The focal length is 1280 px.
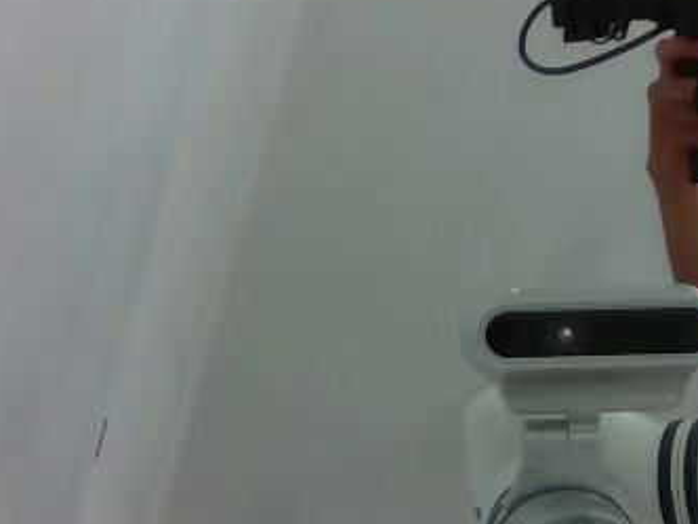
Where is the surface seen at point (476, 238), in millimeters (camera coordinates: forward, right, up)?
(1715, 170, 31)

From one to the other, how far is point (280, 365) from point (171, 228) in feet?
1.227

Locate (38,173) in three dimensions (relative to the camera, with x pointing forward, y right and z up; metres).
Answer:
(1.016, -0.239, 0.067)

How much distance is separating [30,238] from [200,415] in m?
0.717

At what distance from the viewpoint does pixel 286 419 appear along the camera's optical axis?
1703 mm

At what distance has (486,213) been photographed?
1718 mm

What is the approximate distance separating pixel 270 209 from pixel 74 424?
0.561 m

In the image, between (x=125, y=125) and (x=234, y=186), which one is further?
(x=234, y=186)

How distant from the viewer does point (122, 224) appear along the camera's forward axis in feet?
4.070

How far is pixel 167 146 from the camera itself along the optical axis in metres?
1.315

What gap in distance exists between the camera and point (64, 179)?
106.8cm

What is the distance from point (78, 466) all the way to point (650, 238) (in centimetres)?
83.0

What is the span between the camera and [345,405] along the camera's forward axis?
1.702m

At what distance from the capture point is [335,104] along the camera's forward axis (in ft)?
5.709

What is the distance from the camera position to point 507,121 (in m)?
1.729

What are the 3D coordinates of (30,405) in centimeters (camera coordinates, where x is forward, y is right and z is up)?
(111.4, -27.3, -12.4)

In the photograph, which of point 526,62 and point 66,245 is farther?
point 526,62

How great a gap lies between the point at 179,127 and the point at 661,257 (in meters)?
0.710

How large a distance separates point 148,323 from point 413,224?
0.453 metres

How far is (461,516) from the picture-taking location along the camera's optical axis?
168.1cm
